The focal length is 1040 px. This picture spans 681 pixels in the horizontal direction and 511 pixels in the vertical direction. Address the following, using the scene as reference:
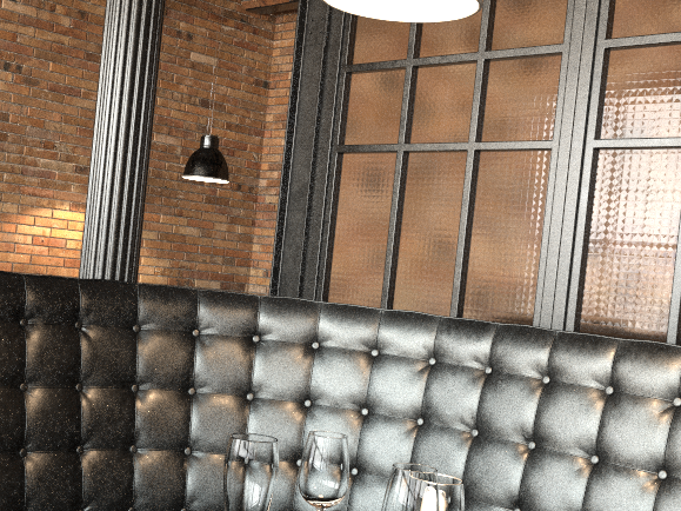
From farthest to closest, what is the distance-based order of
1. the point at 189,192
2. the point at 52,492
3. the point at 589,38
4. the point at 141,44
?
the point at 189,192, the point at 141,44, the point at 589,38, the point at 52,492

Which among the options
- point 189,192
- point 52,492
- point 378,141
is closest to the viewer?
point 52,492

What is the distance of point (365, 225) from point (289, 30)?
5.68 meters

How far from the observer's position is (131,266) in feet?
11.6

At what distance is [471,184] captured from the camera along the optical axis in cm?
351

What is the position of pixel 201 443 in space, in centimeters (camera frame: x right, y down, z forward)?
(-41, 55, 301)

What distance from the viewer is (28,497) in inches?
107

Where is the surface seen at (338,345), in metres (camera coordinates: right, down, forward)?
(-0.01, 0.27, 3.08)

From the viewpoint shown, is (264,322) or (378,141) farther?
(378,141)

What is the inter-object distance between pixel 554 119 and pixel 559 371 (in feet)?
3.15

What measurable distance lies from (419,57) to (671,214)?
1129 millimetres

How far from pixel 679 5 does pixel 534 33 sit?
48 cm

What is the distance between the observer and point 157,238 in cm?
851

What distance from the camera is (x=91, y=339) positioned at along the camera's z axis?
291 cm

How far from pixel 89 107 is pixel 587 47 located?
5.47 metres

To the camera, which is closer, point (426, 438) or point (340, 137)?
point (426, 438)

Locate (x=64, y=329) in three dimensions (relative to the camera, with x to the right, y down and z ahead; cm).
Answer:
(-77, 20, 286)

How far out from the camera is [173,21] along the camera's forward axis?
8505 mm

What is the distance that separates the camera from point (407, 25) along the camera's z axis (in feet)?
12.4

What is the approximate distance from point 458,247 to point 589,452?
1081 mm

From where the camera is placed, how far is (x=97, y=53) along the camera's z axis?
8.02 m

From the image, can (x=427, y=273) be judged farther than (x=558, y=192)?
Yes

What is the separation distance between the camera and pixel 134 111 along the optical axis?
351cm
